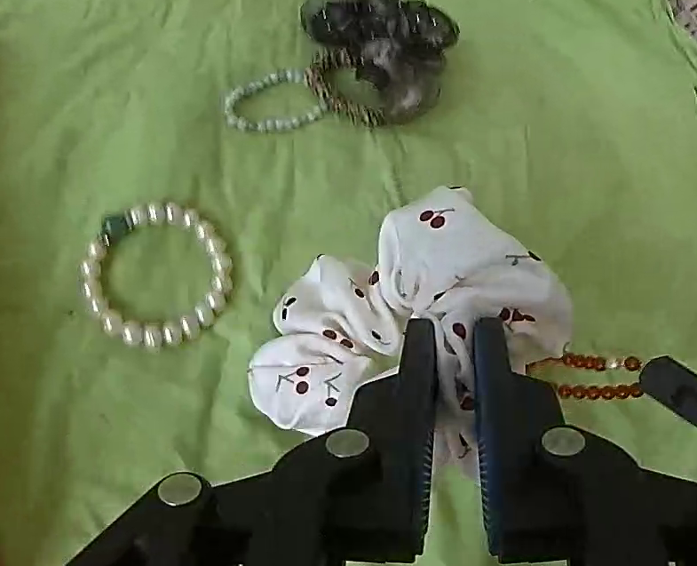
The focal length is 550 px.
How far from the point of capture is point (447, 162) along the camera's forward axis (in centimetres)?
33.3

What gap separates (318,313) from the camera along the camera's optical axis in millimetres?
153

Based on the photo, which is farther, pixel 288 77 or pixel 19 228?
pixel 288 77

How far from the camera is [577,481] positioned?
0.07 m

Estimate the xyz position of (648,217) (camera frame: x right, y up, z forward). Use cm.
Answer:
(24.2, 4.8, 39.3)

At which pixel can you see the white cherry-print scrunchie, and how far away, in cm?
(407,302), 14.5 cm

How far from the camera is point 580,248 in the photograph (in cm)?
34.9

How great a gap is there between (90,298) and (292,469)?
17.5 cm

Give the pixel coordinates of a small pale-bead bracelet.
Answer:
(270, 113)

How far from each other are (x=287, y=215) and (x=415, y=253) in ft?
0.46

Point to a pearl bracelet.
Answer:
(156, 277)

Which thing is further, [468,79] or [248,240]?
[468,79]

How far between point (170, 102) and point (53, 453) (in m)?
0.18

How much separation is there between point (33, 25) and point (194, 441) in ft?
0.74

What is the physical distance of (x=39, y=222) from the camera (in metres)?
0.22

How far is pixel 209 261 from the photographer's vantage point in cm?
25.0

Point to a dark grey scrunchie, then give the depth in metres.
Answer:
[385,40], 0.291 metres

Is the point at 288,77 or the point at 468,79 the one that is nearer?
the point at 288,77

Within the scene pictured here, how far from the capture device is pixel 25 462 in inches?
7.18

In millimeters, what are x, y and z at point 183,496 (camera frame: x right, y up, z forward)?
(-25, -32, 75)

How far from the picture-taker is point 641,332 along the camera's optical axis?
346 mm
